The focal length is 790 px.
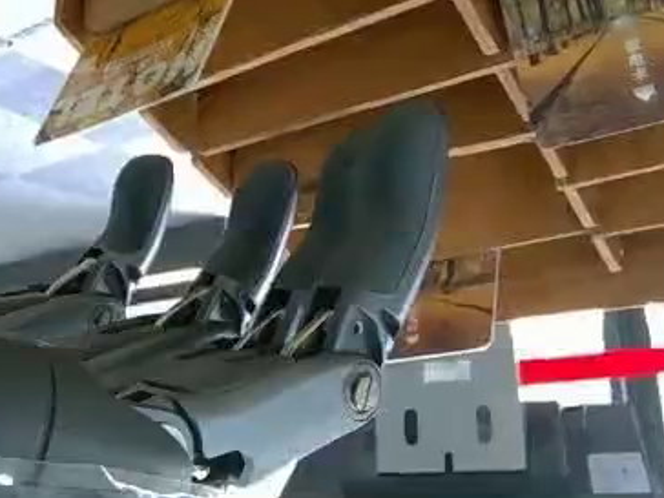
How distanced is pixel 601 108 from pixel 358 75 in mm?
66

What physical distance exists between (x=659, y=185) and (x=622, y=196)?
11mm

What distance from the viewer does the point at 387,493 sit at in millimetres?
1117

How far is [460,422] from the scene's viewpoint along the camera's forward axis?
43.85 inches

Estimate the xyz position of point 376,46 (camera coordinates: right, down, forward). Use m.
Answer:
(0.012, -0.056, 0.215)

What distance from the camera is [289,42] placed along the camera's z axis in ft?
0.648

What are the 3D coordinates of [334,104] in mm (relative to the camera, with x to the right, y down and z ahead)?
(1, -41, 219)

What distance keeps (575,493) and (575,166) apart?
0.937 metres

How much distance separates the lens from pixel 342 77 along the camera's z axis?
0.219 m

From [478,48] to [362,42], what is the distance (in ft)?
0.116

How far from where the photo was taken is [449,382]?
112.5cm

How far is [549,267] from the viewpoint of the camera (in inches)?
11.09

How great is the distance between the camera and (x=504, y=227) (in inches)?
10.38

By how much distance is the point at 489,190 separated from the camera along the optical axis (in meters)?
0.268

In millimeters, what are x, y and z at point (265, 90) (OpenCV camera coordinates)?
(-20, -48, 233)

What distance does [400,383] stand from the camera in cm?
114.1

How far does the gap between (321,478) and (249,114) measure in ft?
3.240
